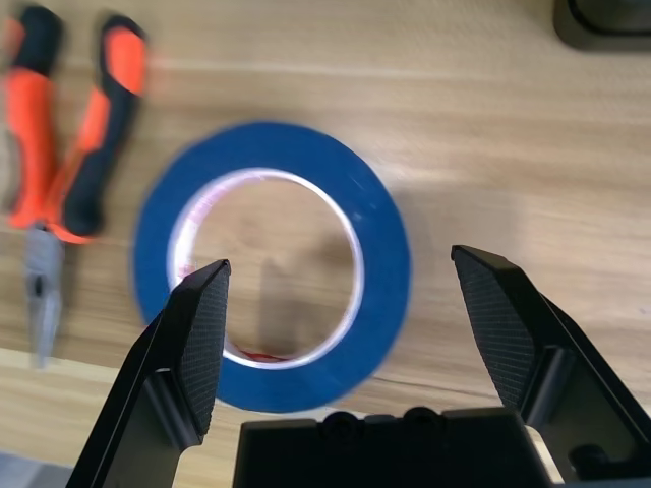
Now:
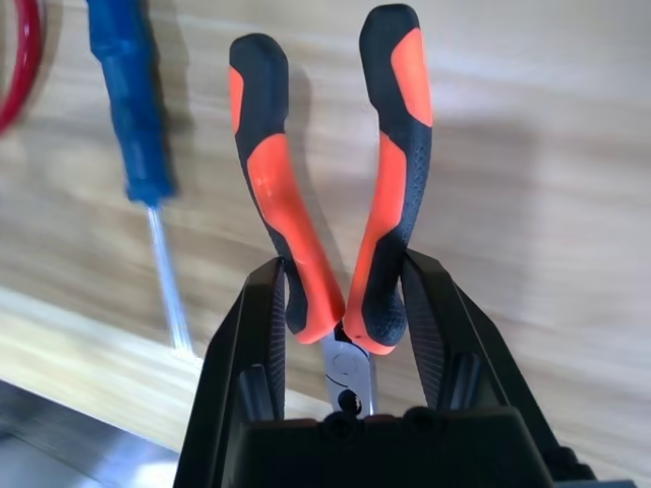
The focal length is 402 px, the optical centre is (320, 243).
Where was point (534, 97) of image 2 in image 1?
[183, 63]
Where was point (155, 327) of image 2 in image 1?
out of view
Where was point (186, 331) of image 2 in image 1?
out of view
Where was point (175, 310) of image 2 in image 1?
out of view
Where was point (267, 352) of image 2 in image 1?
on the gripper
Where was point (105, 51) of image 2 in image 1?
out of view
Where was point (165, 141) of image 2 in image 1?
out of view
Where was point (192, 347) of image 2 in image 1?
out of view
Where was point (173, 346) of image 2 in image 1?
out of view
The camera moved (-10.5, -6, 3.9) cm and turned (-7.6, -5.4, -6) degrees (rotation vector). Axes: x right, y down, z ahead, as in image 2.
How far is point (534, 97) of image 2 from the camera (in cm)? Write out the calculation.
In image 1: (183, 63)
Lens distortion: small
Without the rotation = (183, 63) rotated by (7.6, 5.4, 6) degrees = (239, -12)
Parallax in x = 239 − 534 = -295 px
Pixels from centre = 239 − 320 = -81 px
Depth = (focal length × move right − pixels from centre × move ahead) ÷ parallax = (402 × (-10.5) − (-81) × 3.9) ÷ (-295) = (-4221 − (-315.9)) ÷ (-295) = -3905.1 ÷ (-295) = 13.2 cm
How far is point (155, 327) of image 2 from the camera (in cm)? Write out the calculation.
In image 1: out of view, so can't triangulate
Depth by eye ≈ 18.0 cm
